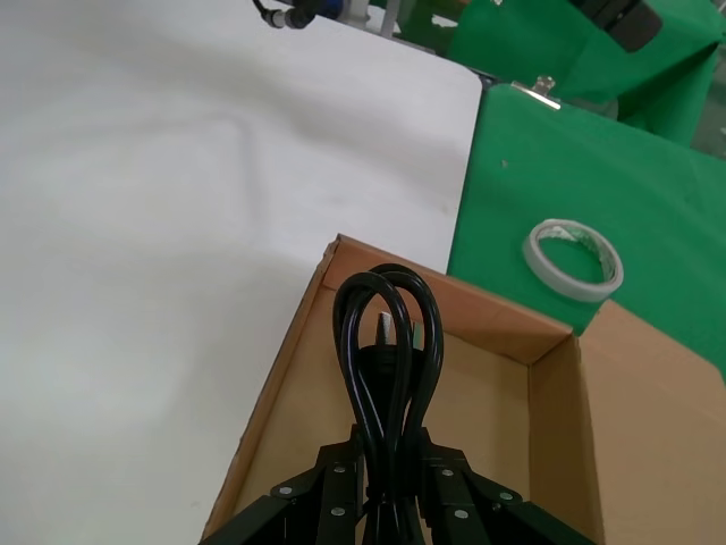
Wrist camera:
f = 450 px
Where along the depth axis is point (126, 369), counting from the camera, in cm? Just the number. 26.7
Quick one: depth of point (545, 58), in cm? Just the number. 110.4
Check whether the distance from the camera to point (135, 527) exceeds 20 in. no
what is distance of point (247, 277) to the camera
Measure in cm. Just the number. 32.9
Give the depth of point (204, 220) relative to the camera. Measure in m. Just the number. 0.353
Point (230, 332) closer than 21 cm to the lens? no
